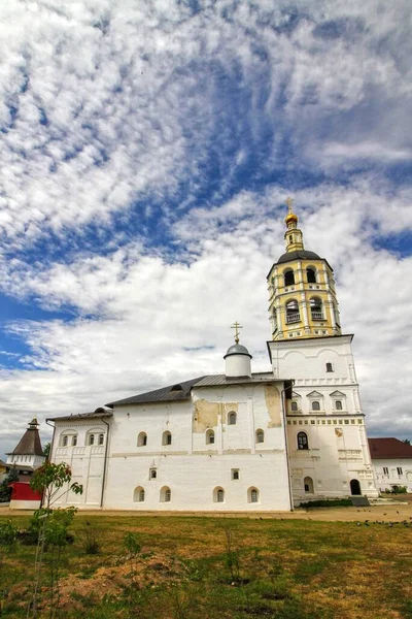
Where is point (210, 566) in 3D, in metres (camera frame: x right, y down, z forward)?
(0.11, 6.05, 9.05)

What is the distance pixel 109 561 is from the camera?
9.50 meters

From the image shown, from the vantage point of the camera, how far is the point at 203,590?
24.4 feet

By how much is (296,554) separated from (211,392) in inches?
591

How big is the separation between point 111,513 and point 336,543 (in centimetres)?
1470

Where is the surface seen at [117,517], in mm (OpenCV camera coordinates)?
(-4436, 10455, 19375)

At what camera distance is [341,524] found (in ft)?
50.5

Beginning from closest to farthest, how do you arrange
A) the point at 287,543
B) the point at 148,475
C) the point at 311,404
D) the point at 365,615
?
the point at 365,615 → the point at 287,543 → the point at 148,475 → the point at 311,404

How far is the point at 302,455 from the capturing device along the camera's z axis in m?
28.7

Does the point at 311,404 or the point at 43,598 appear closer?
the point at 43,598

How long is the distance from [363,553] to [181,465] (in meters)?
15.2

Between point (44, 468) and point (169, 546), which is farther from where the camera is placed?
point (169, 546)

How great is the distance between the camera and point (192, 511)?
22531 millimetres

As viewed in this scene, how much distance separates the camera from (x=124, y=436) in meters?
26.0

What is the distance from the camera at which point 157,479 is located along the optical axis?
79.0 ft

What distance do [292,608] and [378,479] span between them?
166 ft

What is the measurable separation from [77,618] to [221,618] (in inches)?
92.4

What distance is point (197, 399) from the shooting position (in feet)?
82.1

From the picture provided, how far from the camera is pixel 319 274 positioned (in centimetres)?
3344

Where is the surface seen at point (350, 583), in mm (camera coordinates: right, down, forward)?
(2882, 5446, 7660)

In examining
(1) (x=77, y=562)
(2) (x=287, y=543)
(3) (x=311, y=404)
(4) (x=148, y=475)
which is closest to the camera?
(1) (x=77, y=562)

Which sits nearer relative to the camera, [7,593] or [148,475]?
[7,593]

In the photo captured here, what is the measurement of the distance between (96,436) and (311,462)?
15.7 m
